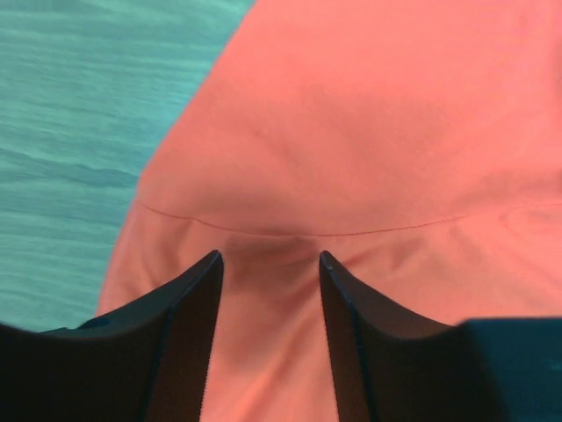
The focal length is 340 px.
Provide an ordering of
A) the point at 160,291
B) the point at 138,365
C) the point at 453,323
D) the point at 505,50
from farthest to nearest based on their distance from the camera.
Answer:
the point at 453,323 > the point at 505,50 > the point at 160,291 > the point at 138,365

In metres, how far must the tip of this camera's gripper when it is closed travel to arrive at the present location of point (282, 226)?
0.018

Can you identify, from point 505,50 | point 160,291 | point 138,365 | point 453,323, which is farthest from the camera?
point 453,323

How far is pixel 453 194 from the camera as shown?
157 mm

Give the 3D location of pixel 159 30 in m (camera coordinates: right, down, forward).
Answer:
(-0.055, -0.082, 0.150)

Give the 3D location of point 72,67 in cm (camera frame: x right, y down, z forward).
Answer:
(-9.6, -6.8, 15.5)

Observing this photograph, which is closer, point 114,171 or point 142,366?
point 142,366

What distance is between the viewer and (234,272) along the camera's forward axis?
0.549 ft

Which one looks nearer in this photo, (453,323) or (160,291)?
(160,291)

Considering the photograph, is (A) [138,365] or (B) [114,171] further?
(B) [114,171]

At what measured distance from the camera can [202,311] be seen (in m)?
0.109

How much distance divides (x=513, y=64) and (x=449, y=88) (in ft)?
0.093

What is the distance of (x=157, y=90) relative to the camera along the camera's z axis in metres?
0.155

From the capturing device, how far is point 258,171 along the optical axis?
15.9 centimetres

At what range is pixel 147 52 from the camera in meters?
0.152

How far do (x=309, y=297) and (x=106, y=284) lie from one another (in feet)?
0.334

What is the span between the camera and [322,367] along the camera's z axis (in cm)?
17.4

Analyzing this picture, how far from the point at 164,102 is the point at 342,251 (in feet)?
0.350

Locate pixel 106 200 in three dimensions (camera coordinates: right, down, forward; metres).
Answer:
(-0.085, -0.008, 0.164)

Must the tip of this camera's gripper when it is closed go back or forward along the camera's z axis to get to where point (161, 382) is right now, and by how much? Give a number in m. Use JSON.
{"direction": "back", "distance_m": 0.075}

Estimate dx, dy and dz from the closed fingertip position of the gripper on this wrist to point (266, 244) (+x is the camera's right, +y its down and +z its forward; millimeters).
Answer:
(-2, -3, 15)

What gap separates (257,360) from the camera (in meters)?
0.173

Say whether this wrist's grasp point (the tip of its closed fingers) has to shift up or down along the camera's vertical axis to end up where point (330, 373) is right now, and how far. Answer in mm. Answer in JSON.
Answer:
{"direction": "down", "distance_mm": 64}

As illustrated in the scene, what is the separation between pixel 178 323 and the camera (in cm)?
8.6

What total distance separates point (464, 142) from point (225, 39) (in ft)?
0.381

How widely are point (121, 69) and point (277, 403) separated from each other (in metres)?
0.179

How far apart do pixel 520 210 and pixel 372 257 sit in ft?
0.232
